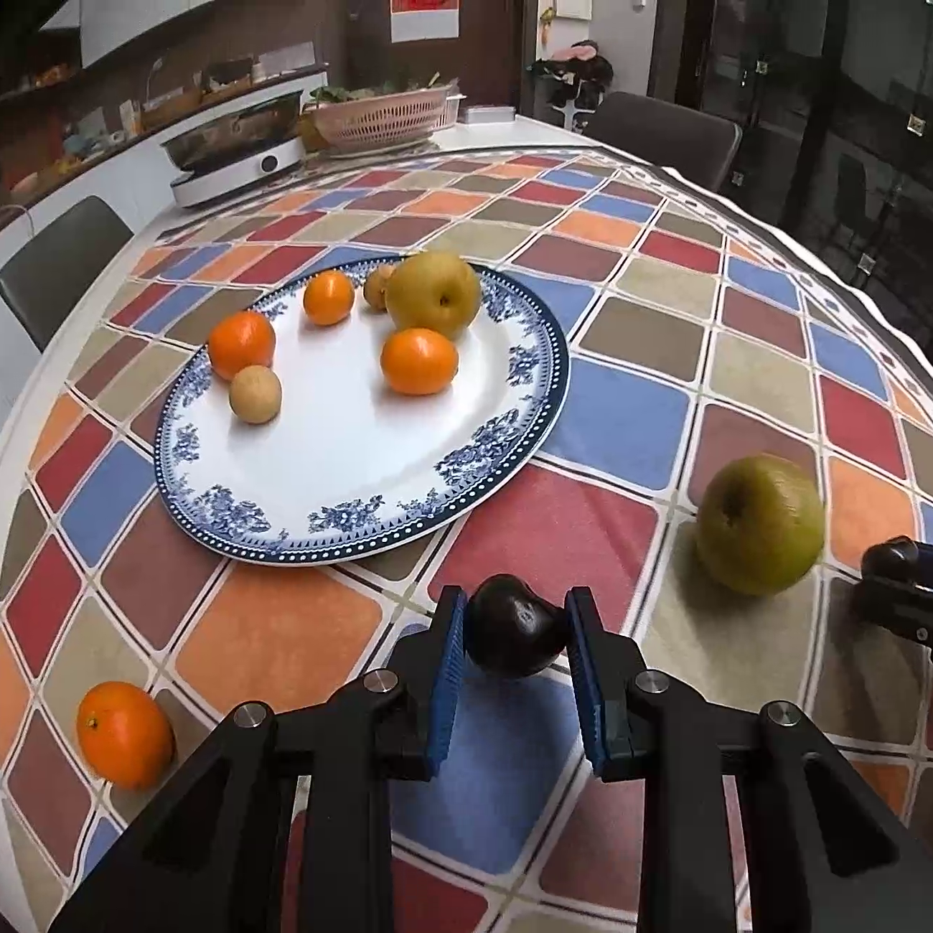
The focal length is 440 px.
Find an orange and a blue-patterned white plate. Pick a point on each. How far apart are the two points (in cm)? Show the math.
Orange: at (418, 361), depth ≈ 18.0 cm
Blue-patterned white plate: at (359, 468), depth ≈ 17.3 cm
Gap in the image plane ≈ 5.1 cm
Depth gap = 18.0 - 17.3 = 0.7 cm
Distance = √(gap in the image plane² + depth gap²) = √(5.1² + 0.7²) = 5.1 cm
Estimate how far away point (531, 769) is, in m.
0.115
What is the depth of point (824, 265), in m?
0.343
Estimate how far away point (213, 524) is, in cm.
14.6
